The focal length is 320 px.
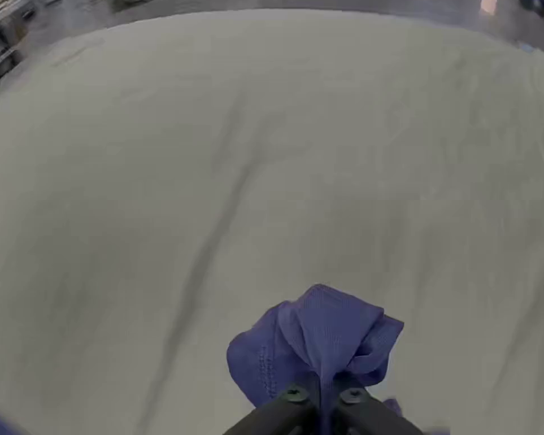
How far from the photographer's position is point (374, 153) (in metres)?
0.389

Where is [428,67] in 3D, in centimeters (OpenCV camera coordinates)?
(29.4, -30.1, 53.5)

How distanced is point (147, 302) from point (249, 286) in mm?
103

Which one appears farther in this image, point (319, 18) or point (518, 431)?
point (319, 18)

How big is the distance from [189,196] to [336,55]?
0.413 m

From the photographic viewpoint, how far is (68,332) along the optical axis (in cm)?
28.3

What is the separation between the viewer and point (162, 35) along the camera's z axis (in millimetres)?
755

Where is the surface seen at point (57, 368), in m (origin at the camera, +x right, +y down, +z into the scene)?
(-0.224, 0.145, 0.259)

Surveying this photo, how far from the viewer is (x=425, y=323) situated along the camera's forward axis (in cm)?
25.3

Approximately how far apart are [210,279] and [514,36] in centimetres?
337.4

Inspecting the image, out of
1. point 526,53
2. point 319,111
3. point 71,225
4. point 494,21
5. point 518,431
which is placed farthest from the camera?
point 494,21

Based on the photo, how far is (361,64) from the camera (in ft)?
1.780

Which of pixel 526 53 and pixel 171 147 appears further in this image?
pixel 526 53

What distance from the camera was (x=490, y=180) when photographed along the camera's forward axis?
34.7 cm

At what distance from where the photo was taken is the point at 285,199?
0.355 meters

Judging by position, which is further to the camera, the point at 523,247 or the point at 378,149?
the point at 378,149

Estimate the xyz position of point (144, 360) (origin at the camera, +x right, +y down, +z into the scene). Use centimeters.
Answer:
(-12.0, 12.6, 26.1)

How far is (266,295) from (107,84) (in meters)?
0.594

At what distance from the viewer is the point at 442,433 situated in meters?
0.193

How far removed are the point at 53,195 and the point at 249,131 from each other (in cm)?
30.3

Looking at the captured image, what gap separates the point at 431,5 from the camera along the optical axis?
247.9 centimetres

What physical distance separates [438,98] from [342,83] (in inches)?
6.43

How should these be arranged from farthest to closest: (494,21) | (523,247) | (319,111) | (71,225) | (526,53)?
(494,21) → (526,53) → (319,111) → (71,225) → (523,247)
